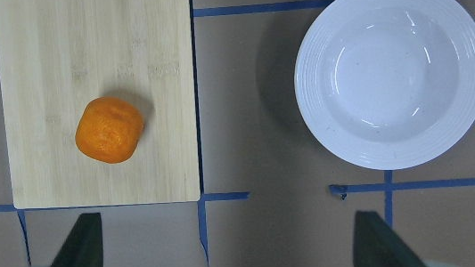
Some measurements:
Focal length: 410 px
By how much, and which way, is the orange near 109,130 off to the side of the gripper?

10.5 cm left.

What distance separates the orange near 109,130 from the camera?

Approximately 45.1 cm.

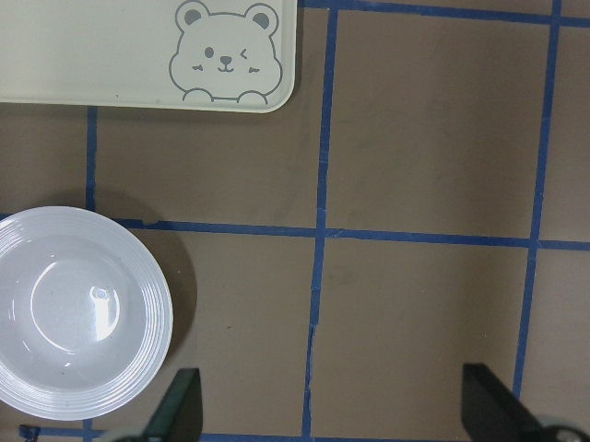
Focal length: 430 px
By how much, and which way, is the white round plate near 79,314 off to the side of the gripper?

24.6 cm left.

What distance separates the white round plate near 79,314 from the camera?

Approximately 45.9 cm.

